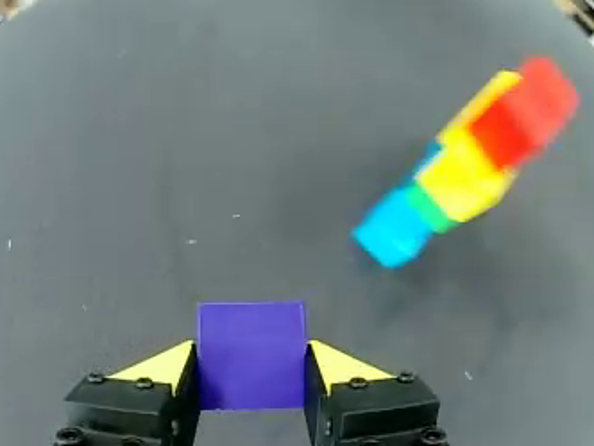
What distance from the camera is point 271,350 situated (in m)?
0.111

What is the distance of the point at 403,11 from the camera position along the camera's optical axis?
1.038 feet

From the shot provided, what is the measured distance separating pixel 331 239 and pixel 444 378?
0.114 meters

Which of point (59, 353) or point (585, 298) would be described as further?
point (585, 298)

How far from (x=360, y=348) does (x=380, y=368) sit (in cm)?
1.7

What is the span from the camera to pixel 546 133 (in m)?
0.130

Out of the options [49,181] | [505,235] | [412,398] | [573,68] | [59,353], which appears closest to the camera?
[412,398]

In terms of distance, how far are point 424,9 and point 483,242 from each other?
24.3 centimetres

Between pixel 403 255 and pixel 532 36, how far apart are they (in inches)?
15.40

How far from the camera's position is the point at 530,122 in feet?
0.437

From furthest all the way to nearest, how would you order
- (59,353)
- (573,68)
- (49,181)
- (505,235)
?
(573,68), (505,235), (49,181), (59,353)

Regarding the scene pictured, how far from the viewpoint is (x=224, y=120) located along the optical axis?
0.235 m

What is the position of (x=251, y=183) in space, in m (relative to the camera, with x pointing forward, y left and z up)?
(0.224, 0.027, 0.024)

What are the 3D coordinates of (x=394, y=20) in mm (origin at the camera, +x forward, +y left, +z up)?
(307, -94, 186)

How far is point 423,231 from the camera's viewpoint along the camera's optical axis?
20.2cm

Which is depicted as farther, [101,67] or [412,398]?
[101,67]

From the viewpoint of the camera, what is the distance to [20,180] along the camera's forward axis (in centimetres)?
19.4

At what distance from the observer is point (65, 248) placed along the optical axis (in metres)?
0.188

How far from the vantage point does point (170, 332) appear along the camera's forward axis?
0.617ft

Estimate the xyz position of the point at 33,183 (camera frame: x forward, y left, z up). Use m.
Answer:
(0.195, 0.165, 0.024)

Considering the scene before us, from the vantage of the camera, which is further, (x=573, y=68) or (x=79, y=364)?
(x=573, y=68)

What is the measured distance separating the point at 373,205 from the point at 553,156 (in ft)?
0.705

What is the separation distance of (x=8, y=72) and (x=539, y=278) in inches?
17.44
